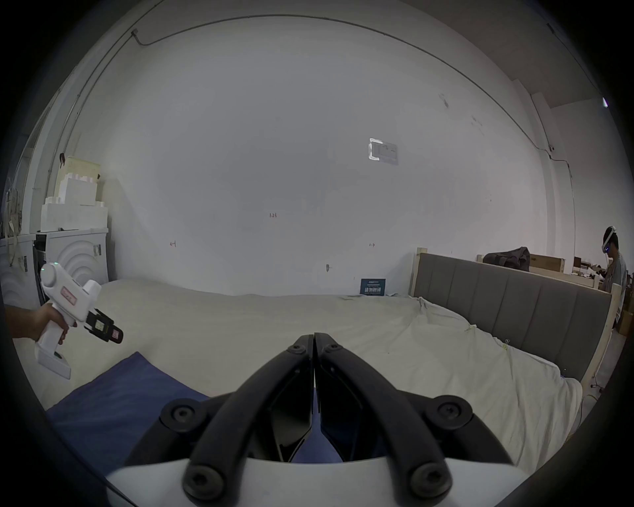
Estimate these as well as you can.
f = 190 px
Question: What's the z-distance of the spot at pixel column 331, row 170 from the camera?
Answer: approx. 41.5 inches

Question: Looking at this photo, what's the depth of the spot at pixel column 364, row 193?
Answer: approx. 43.3 inches

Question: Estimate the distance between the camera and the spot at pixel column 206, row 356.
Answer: approx. 16.5 inches

